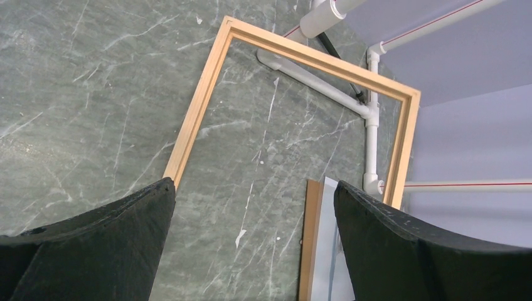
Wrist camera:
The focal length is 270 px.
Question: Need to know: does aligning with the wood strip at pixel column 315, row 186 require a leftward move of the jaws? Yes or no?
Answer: no

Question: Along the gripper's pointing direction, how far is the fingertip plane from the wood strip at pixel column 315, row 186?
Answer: Approx. 223 millimetres.

